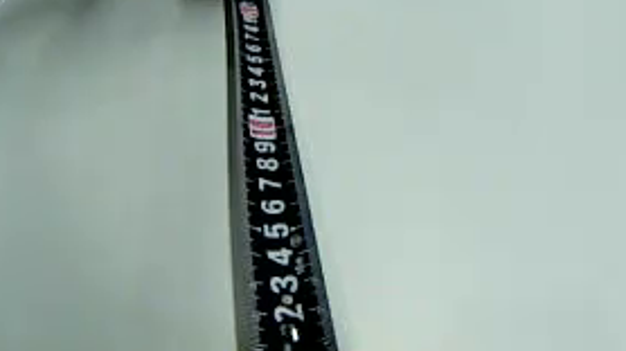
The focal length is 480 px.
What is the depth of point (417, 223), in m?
0.160
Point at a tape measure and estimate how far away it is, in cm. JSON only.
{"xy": [287, 331], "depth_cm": 12.1}
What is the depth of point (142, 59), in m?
0.237
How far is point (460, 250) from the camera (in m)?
0.151
